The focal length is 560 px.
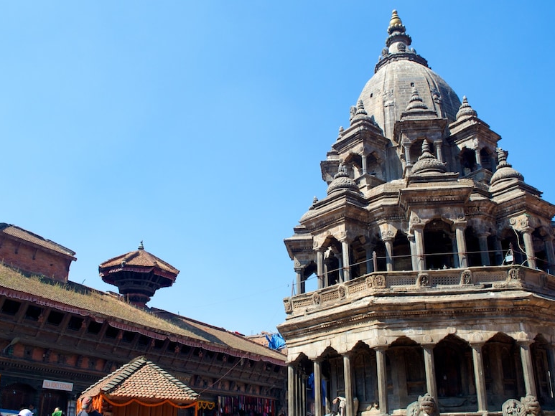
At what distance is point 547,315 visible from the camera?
65.6 feet

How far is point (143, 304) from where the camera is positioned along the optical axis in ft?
127

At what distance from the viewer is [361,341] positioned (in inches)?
791

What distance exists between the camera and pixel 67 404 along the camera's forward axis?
25489mm

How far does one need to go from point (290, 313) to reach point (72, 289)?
12925 mm

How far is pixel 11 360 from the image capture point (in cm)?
2309

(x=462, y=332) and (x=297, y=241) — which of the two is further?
(x=297, y=241)

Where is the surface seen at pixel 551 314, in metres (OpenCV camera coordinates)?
(9.89, 3.85, 20.12)

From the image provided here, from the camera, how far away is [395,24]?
36.2 meters

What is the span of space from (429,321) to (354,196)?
675 cm

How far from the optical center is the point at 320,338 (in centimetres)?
2175

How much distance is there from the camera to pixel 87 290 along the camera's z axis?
31679 millimetres

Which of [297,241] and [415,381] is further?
[297,241]

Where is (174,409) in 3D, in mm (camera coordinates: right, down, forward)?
(-2896, 5684, 15733)

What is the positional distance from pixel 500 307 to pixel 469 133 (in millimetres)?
11472

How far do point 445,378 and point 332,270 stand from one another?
266 inches

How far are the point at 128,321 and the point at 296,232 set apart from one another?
956 centimetres

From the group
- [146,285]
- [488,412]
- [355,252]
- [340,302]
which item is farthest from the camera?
[146,285]

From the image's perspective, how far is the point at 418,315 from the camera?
19490 mm

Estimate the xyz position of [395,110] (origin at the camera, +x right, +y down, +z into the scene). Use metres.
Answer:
(6.41, -5.33, 30.28)

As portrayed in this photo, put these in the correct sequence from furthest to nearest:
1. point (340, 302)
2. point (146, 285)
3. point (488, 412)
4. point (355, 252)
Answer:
point (146, 285), point (355, 252), point (340, 302), point (488, 412)

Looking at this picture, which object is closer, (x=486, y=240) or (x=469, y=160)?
(x=486, y=240)

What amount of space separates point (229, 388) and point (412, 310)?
19.4 m
